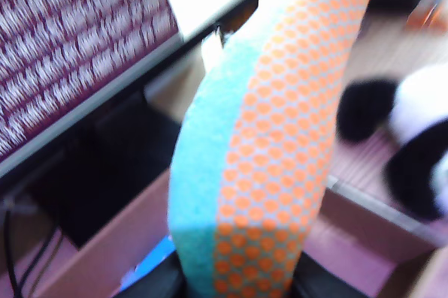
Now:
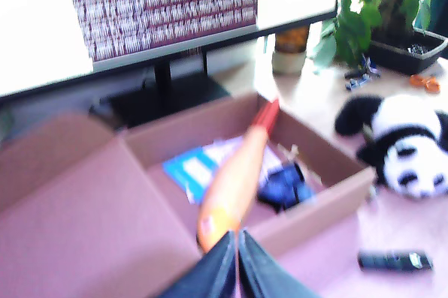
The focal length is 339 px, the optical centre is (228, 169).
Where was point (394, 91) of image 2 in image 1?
[393, 49]
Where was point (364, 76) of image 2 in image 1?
hidden
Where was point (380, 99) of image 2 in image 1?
[391, 83]
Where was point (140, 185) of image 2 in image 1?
out of view
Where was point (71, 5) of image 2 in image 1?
out of view
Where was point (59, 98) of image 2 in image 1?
out of view
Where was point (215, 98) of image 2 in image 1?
[165, 139]
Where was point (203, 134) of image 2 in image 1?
[161, 221]
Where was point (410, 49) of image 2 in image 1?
out of view
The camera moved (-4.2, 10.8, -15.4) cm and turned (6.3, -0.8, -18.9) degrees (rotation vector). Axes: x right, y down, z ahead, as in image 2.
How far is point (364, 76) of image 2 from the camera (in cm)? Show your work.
In image 1: hidden, so can't triangulate
Depth ≈ 64.3 cm
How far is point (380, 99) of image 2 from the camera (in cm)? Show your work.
In image 1: (391, 83)
Lens distortion: small
Without the rotation = (391, 83) rotated by (-6.3, 0.8, 18.9) degrees = (408, 178)
Parallax in y = 178 − 99 = 79 px
Pixels from centre = 178 − 169 = 9 px
Depth = (focal length × move down − pixels from centre × move ahead) ÷ parallax = (339 × 10.8 − 9 × (-15.4)) ÷ 79 = (3661.2 − (-138.6)) ÷ 79 = 3799.8 ÷ 79 = 48.1 cm
